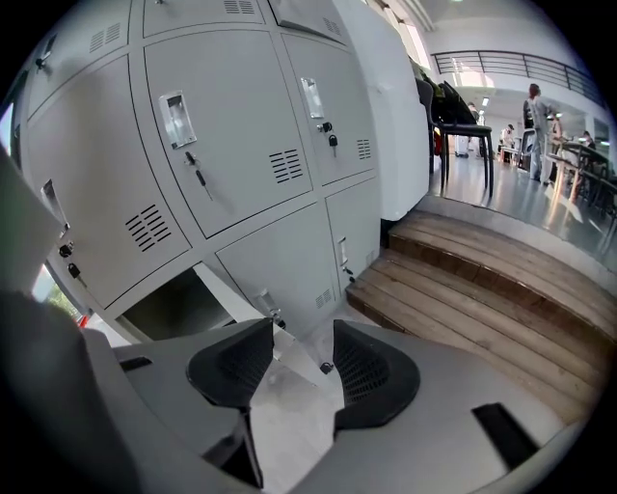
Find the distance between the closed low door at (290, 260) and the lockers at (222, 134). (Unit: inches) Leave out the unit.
12.6

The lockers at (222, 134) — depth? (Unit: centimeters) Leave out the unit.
20.2

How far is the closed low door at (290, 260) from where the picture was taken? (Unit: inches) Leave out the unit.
15.2

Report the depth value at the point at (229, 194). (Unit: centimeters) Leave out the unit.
25.0

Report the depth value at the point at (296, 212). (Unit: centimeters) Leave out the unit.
34.9

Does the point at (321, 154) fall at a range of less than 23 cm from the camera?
nope

